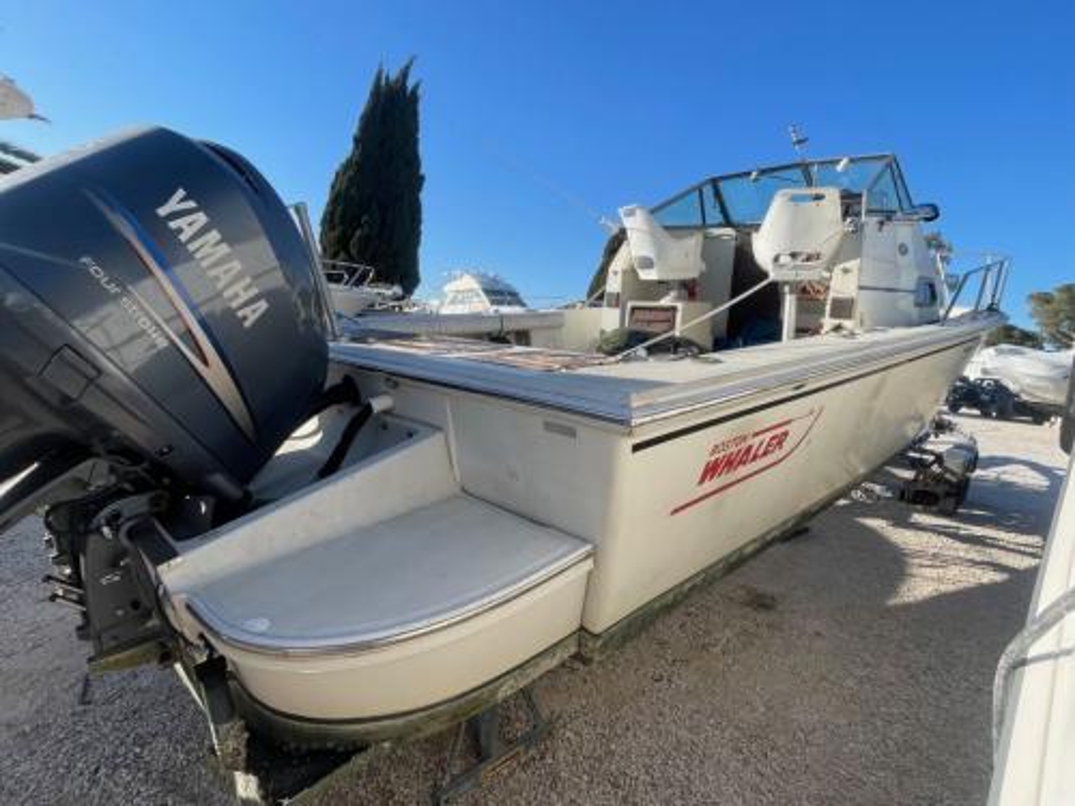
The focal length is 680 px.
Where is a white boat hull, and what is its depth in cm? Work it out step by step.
Position in the image: (549, 501)
Edge pixels: (188, 637), (975, 347)
Apparent span = √((975 - 188)² + (637 - 347)²) = 839 px
Physical span ≈ 444.7 cm
Distance from the camera = focal length · physical span / apparent span = 680 · 444.7 / 839 = 360.4 cm
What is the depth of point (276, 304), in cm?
376.8
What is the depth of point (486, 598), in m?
3.090
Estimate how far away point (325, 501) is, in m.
3.608
